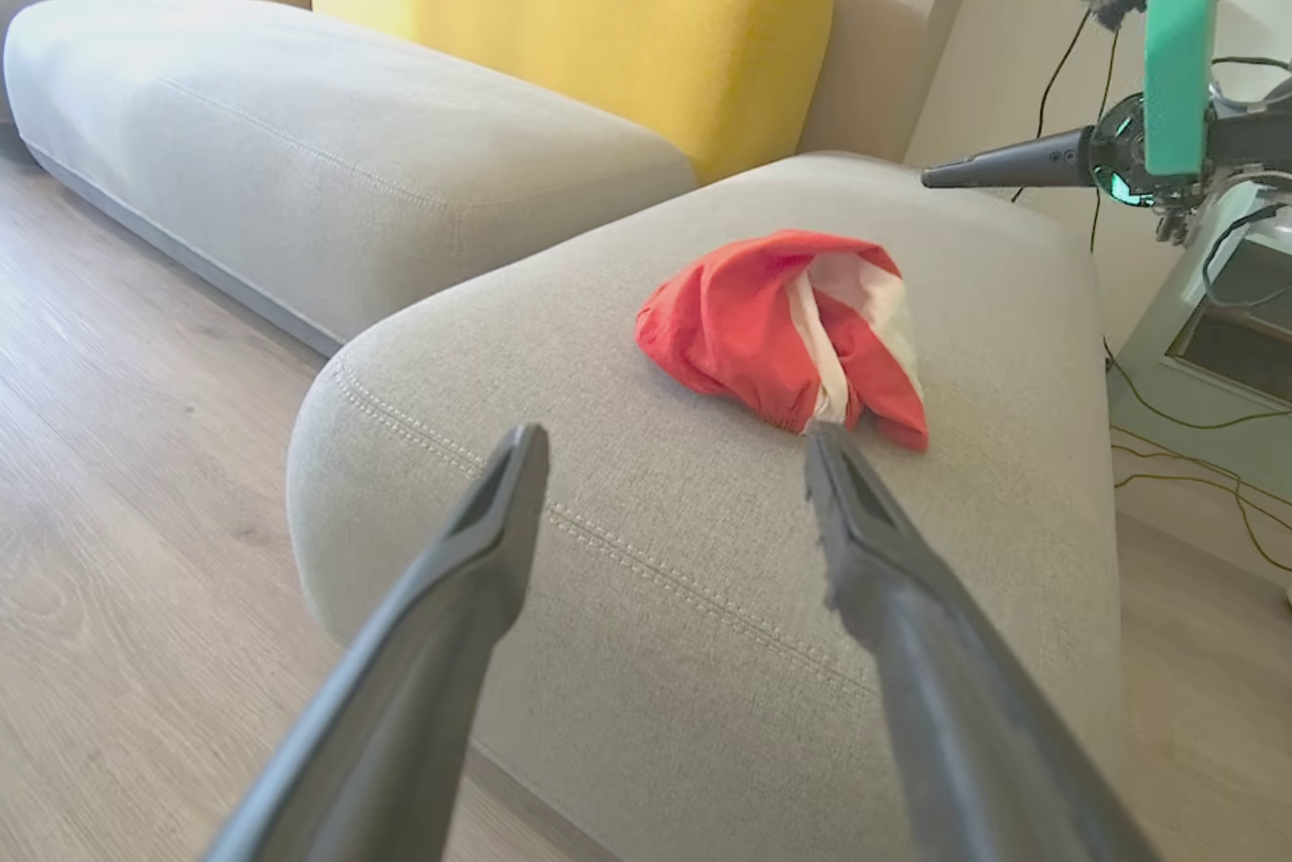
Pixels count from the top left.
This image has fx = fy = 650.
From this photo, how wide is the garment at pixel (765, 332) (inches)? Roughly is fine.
I'd put it at 5 inches.
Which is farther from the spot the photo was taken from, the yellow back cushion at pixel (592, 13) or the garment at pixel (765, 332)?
The yellow back cushion, it's more distant.
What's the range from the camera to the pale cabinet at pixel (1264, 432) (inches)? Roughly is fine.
Maybe 46 inches.
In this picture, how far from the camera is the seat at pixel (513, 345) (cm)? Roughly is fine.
Looks like 44 centimeters.
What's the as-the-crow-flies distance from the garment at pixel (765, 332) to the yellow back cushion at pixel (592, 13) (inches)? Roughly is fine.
They're about 38 inches apart.
